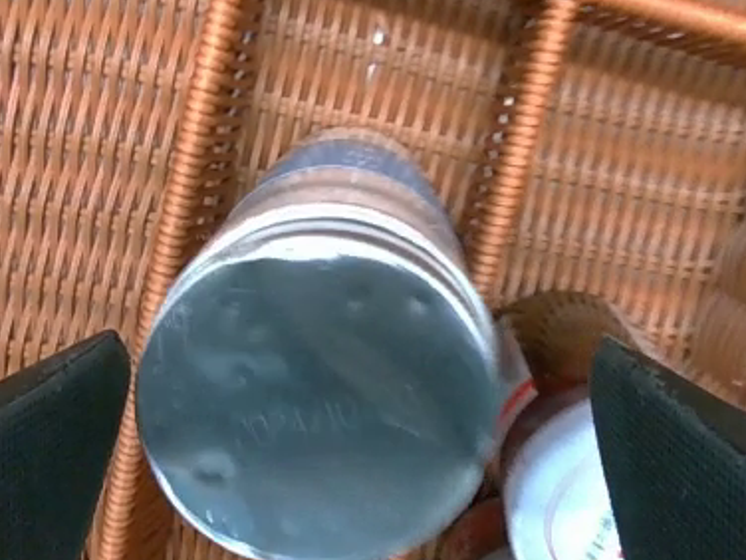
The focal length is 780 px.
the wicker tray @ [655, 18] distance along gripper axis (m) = 0.095
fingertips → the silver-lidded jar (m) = 0.033
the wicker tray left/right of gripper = right
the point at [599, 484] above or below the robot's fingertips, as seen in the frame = below
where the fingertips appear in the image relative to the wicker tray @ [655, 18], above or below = below
